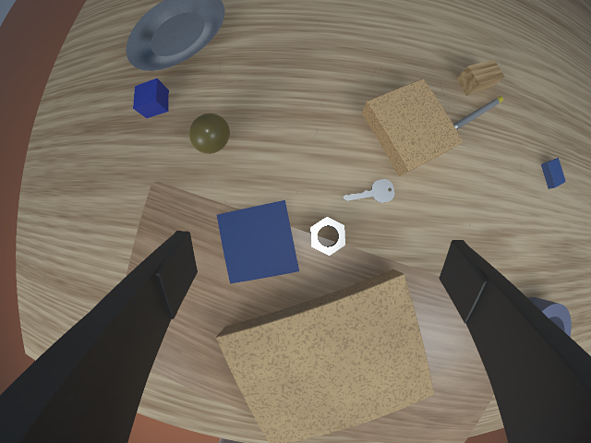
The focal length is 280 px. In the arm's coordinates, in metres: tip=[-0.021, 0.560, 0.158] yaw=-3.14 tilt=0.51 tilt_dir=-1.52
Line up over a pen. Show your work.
Pen: at (477, 113)
Going straight down, the gripper lands at: (314, 244)
Error right in the picture ≈ 0.197 m
Error up in the picture ≈ 0.163 m
Picture right, in the arm's axes = (cos(yaw), sin(yaw)) = (cos(-3.14), sin(-3.14)) = (-1.000, -0.002)
Picture up, in the arm's axes = (-sin(yaw), cos(yaw)) = (0.002, -1.000)
Move = error right × picture right + error up × picture up = 0.197 × (-1.000, -0.002) + 0.163 × (0.002, -1.000) = (-0.197, -0.163) m
Goal = tip + move = (-0.021, 0.560) + (-0.197, -0.163) = (-0.218, 0.397) m
Length of the move = √((-0.197)² + (-0.163)²) = 0.256 m
Lined up before the move (within 0.02 m)? 0.256 ≥ 0.02, so no
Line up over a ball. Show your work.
Ball: at (209, 133)
Going straight down, the gripper lands at: (314, 244)
Error right in the picture ≈ -0.104 m
Error up in the picture ≈ 0.101 m
Picture right, in the arm's axes = (cos(yaw), sin(yaw)) = (cos(-3.14), sin(-3.14)) = (-1.000, -0.002)
Picture up, in the arm's axes = (-sin(yaw), cos(yaw)) = (0.002, -1.000)
Move = error right × picture right + error up × picture up = -0.104 × (-1.000, -0.002) + 0.101 × (0.002, -1.000) = (0.104, -0.101) m
Goal = tip + move = (-0.021, 0.560) + (0.104, -0.101) = (0.083, 0.459) m
Length of the move = √(0.104² + (-0.101)²) = 0.145 m
Lined up before the move (within 0.02 m)? 0.145 ≥ 0.02, so no
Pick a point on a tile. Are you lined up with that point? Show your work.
Tile: at (258, 242)
Going straight down, the gripper lands at: (314, 244)
Error right in the picture ≈ -0.057 m
Error up in the picture ≈ 0.000 m
Picture right, in the arm's axes = (cos(yaw), sin(yaw)) = (cos(-3.14), sin(-3.14)) = (-1.000, -0.002)
Picture up, in the arm's axes = (-sin(yaw), cos(yaw)) = (0.002, -1.000)
Move = error right × picture right + error up × picture up = -0.057 × (-1.000, -0.002) + 0.000 × (0.002, -1.000) = (0.057, 0.000) m
Goal = tip + move = (-0.021, 0.560) + (0.057, 0.000) = (0.036, 0.560) m
Length of the move = √(0.057² + 0.000²) = 0.057 m
Lined up (within 0.02 m)? 0.057 ≥ 0.02, so no
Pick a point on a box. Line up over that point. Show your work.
Box: at (331, 360)
Going straight down, the gripper lands at: (314, 244)
Error right in the picture ≈ 0.020 m
Error up in the picture ≈ -0.109 m
Picture right, in the arm's axes = (cos(yaw), sin(yaw)) = (cos(-3.14), sin(-3.14)) = (-1.000, -0.002)
Picture up, in the arm's axes = (-sin(yaw), cos(yaw)) = (0.002, -1.000)
Move = error right × picture right + error up × picture up = 0.020 × (-1.000, -0.002) + (-0.109) × (0.002, -1.000) = (-0.020, 0.109) m
Goal = tip + move = (-0.021, 0.560) + (-0.020, 0.109) = (-0.041, 0.669) m
Length of the move = √((-0.020)² + 0.109²) = 0.111 m
Lined up before the move (within 0.02 m)? 0.111 ≥ 0.02, so no
